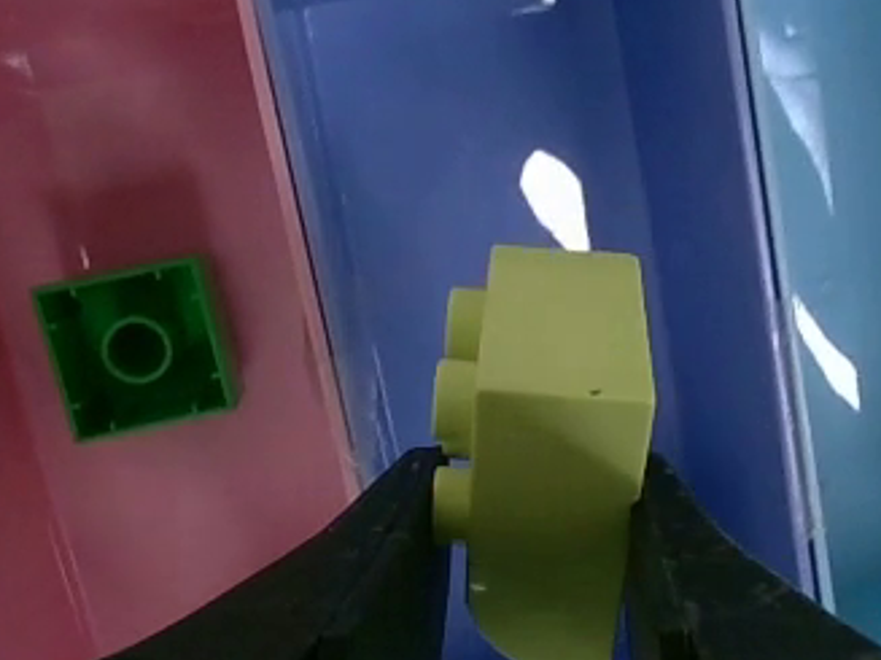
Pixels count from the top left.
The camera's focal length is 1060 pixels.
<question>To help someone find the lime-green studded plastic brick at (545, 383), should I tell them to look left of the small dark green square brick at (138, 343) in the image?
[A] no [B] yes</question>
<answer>A</answer>
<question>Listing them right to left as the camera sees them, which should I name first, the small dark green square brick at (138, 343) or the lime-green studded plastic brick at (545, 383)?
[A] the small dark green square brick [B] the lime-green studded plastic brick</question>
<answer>B</answer>
